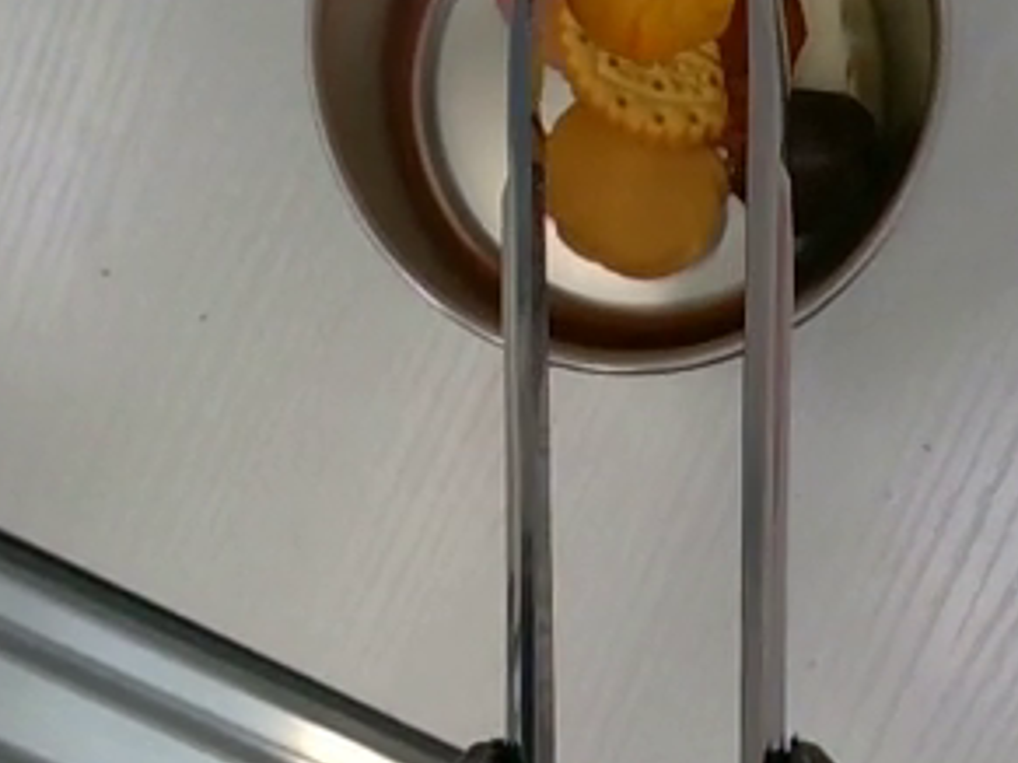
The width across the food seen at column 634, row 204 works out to 0.03 m.
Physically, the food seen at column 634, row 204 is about 0.04 m in length.
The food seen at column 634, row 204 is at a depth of 0.30 m.
